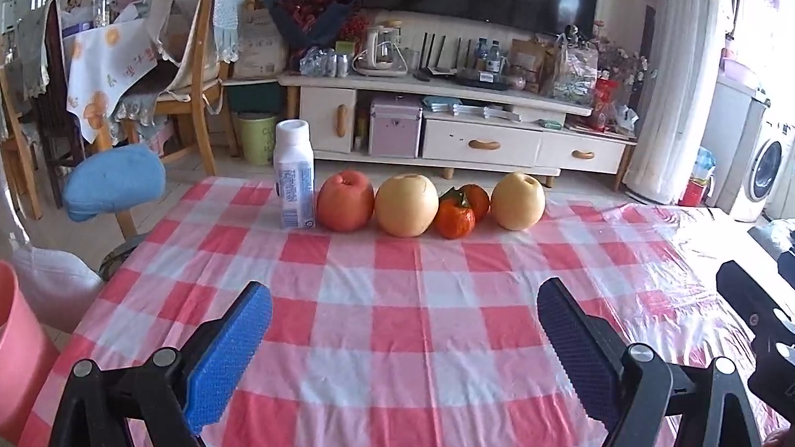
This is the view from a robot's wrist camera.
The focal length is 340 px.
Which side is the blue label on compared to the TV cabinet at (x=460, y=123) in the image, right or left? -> Left
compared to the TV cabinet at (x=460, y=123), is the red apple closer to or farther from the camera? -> Closer
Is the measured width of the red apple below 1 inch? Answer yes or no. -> No
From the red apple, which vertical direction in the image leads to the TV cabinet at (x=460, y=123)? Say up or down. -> Up
